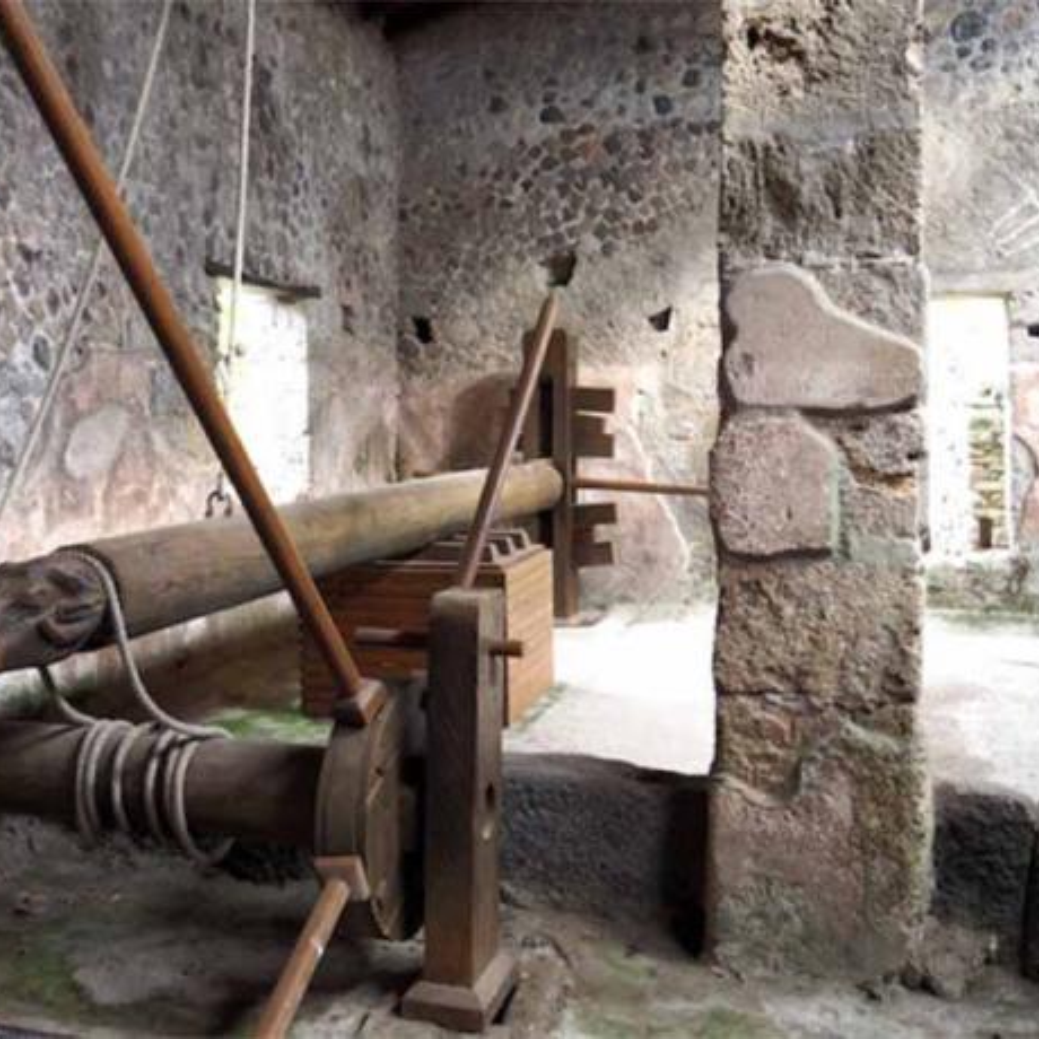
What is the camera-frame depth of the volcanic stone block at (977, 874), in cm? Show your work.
Edges: (1022, 799), (1002, 961)
True size parallel to the image plane ≈ 26.8 cm
Size in the image = sqrt((1022 - 1002)^2 + (961 - 799)^2) = 163 px
Focal length ≈ 1180 px
Depth = focal length * true size / size in the image = 1180 * 26.8 / 163 = 194.0 cm
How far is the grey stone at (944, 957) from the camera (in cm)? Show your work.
Edges: (920, 938), (993, 964)
True size parallel to the image plane ≈ 12.3 cm
Size in the image = sqrt((993 - 920)^2 + (964 - 938)^2) = 77 px
Depth = focal length * true size / size in the image = 1180 * 12.3 / 77 = 188.5 cm
